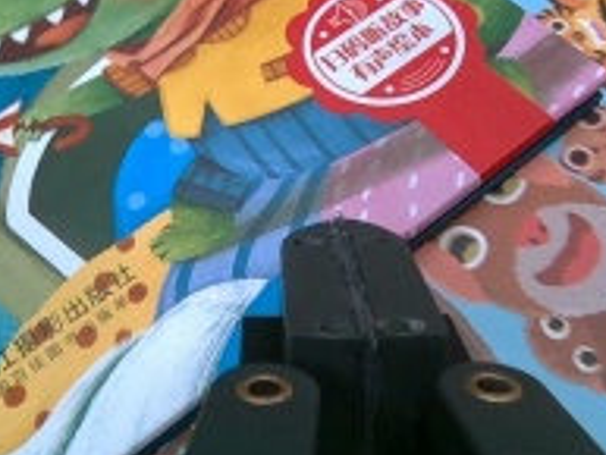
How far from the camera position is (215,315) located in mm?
95

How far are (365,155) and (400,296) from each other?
0.108 ft

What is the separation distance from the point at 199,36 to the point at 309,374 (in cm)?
8.1

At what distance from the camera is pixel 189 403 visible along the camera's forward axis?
8.9cm

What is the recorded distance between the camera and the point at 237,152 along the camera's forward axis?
11.1 centimetres

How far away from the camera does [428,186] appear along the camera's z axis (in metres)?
0.111

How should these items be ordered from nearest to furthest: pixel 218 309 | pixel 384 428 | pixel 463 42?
1. pixel 384 428
2. pixel 218 309
3. pixel 463 42

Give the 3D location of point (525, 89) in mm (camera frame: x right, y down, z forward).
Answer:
(41, -25, 127)

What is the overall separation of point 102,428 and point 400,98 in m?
0.068

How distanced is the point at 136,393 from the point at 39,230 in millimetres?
33

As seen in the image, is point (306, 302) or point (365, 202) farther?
point (365, 202)

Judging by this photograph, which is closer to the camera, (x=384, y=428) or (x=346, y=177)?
(x=384, y=428)

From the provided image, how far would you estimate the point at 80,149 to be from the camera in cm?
11.6

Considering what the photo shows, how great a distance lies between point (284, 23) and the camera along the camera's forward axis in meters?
0.130

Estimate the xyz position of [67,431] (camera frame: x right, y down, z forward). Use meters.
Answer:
(-0.031, 0.027, 0.089)

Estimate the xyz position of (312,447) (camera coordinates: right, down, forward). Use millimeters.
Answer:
(1, 19, 59)

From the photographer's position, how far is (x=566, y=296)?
0.366ft

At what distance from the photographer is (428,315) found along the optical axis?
7.6 centimetres

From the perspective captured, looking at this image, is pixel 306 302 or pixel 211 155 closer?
pixel 306 302

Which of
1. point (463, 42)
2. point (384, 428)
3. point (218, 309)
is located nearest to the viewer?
point (384, 428)

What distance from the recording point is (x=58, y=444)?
0.289 feet

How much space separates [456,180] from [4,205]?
0.076 meters
